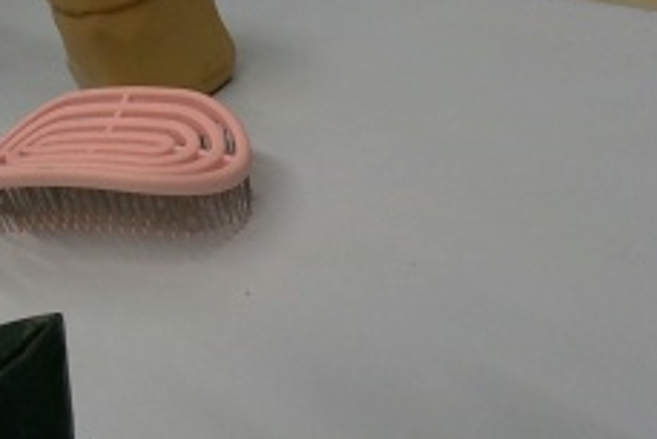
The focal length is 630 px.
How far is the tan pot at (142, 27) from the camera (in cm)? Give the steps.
True size ≈ 7.7 cm
Opposite edges: (55, 17), (219, 17)
Size in the image = 219 − 55 = 164 px
Distance from the camera = focal length × true size ÷ size in the image = 630 × 7.7 ÷ 164 = 29.6 cm
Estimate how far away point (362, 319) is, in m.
0.21
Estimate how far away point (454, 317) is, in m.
0.21
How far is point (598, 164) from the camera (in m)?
0.25
